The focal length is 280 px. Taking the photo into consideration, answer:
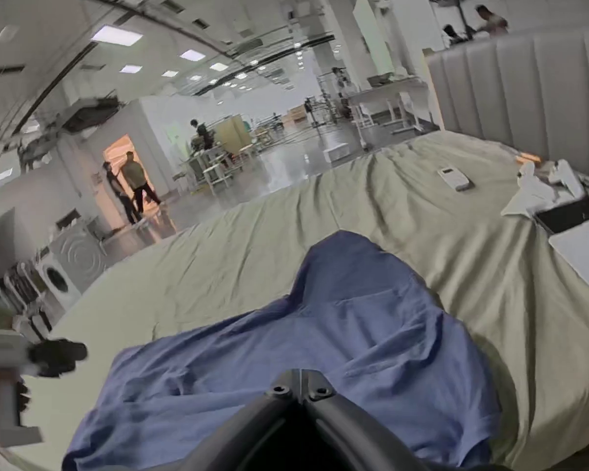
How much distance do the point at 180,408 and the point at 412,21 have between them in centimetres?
364.1

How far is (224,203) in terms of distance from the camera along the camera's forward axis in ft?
12.963

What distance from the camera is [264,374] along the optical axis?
34.8cm

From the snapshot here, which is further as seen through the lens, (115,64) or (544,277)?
(115,64)

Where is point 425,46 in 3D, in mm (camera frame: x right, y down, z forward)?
(1391, -2079, 2338)

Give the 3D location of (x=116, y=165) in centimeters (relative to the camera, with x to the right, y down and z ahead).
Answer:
(-500.2, -203.2, 664.9)

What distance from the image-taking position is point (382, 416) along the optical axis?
22.2 centimetres

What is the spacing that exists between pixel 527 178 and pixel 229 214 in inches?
42.24

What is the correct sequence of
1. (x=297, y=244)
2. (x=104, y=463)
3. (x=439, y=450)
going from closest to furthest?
1. (x=439, y=450)
2. (x=104, y=463)
3. (x=297, y=244)

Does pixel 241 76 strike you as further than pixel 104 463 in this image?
Yes

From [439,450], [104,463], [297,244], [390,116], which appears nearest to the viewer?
[439,450]

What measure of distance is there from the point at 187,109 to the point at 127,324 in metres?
7.954

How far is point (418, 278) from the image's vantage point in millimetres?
382

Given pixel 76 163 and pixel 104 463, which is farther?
pixel 76 163

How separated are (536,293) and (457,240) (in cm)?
18.0

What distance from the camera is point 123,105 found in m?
6.232

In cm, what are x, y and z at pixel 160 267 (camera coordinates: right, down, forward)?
(-50.2, 11.3, 95.9)

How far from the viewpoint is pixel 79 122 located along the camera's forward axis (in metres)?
5.343

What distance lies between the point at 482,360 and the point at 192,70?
8685mm

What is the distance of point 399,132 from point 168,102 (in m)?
6.590

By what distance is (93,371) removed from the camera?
512 millimetres

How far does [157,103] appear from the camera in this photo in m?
6.634

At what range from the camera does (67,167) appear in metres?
5.986
